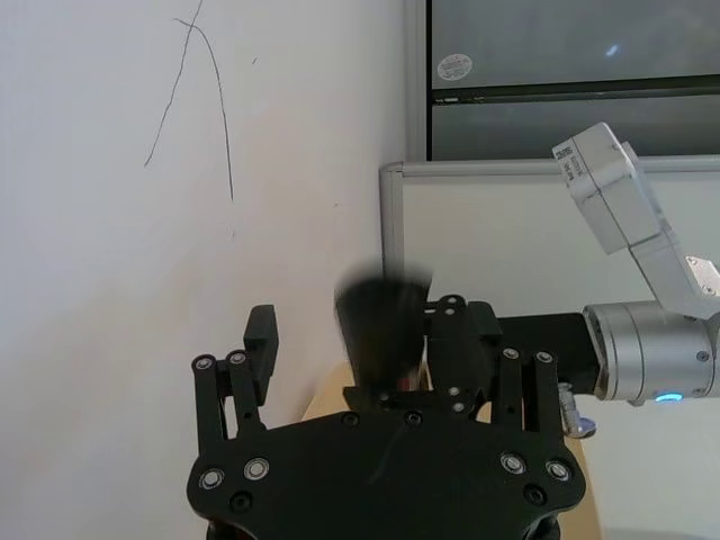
(1) In terms of distance from the camera, does the point at (151, 424) exceed the point at (376, 185)? Answer yes or no.
Solution: No
(2) In three-dimensional space, how far apart are the point at (151, 424) and the point at (659, 431)?
Solution: 852 millimetres
(3) distance camera the point at (518, 236)
Solution: 780 millimetres
(4) Distance of the point at (504, 249) relative to the point at (518, 236)?
Solution: 31 millimetres
(5) Okay, the point at (516, 57) versus the point at (286, 134): which one's closer to the camera?
Solution: The point at (286, 134)
(6) How far into the scene is the point at (504, 249), counting from the camera?
Solution: 791 millimetres
